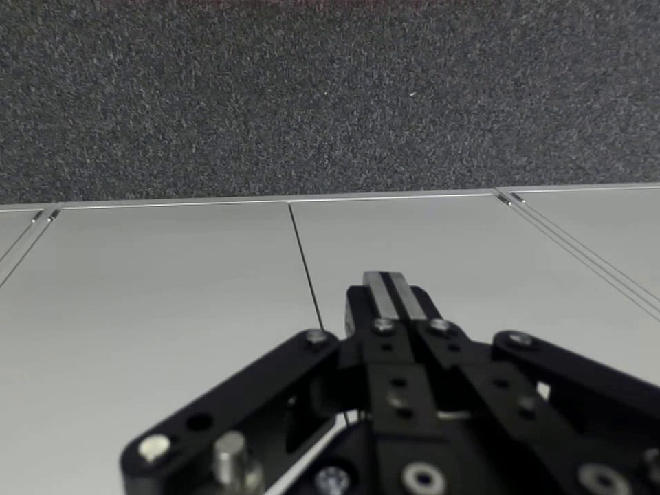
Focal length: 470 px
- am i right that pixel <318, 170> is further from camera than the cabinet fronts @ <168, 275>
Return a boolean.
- true
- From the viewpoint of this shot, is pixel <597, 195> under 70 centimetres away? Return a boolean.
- false
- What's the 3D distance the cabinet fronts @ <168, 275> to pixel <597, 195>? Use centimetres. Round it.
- 128 centimetres
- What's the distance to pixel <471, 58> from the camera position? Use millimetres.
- 1298 millimetres
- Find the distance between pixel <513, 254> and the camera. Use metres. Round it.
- 1.13 metres
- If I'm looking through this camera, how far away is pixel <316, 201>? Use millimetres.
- 1363 millimetres
